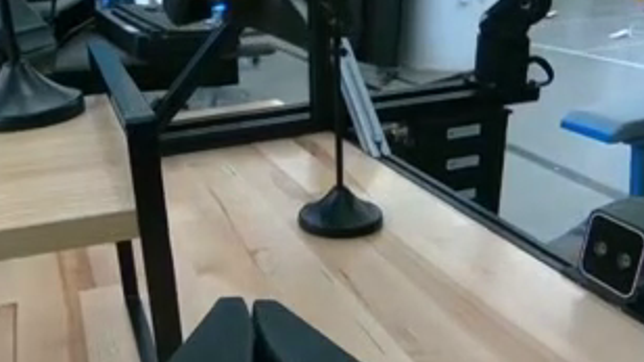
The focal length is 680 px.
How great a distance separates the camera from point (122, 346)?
0.38 meters

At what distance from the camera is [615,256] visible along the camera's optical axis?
0.41 metres

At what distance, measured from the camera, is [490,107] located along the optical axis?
844 mm

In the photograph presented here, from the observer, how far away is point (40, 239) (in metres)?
0.21

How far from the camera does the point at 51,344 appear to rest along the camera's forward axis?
0.38m

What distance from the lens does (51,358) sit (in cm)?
36.9

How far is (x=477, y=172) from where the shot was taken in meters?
0.87

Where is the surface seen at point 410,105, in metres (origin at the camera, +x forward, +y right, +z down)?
(0.798, 0.095, -0.084)

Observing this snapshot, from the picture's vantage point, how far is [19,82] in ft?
1.09

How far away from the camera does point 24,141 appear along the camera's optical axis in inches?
11.46
